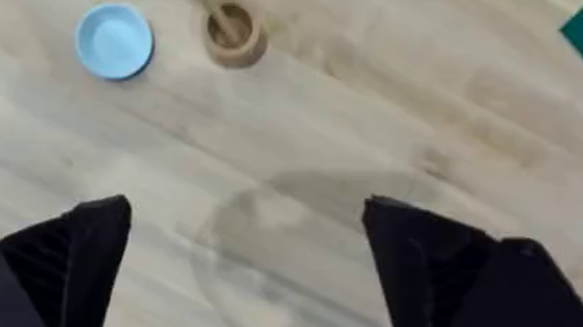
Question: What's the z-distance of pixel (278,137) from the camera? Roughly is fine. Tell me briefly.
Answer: Roughly 55 cm from the viewpoint.

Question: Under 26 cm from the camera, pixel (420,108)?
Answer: no

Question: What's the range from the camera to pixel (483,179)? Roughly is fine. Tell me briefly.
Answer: Roughly 57 cm.

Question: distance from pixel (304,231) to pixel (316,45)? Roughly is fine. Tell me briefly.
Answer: 20 cm

